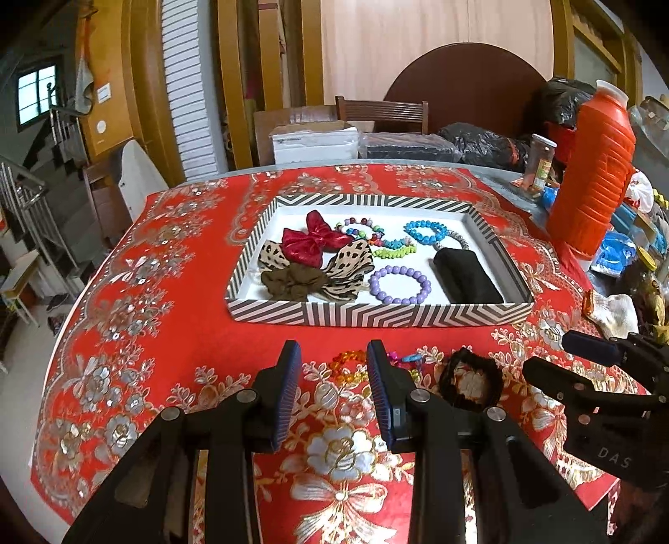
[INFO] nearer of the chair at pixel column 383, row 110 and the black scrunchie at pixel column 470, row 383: black scrunchie
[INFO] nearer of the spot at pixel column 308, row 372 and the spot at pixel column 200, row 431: spot at pixel column 200, row 431
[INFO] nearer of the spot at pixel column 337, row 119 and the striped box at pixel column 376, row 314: striped box at pixel column 376, row 314
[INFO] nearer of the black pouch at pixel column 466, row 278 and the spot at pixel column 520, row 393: spot at pixel column 520, row 393
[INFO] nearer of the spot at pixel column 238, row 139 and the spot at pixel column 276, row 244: spot at pixel column 276, row 244
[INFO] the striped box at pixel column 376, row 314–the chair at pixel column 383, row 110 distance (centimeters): 96.7
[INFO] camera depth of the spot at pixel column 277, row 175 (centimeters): 56.0
